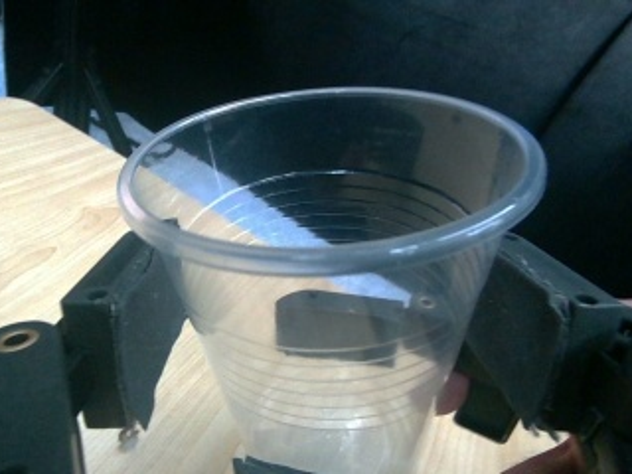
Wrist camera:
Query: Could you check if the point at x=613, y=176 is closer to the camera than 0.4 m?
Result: no
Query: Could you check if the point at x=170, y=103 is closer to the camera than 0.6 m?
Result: no
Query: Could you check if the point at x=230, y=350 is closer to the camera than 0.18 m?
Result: yes
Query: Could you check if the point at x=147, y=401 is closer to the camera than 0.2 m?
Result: yes
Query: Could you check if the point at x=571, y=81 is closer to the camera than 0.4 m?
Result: no
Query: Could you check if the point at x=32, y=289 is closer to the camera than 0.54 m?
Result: yes
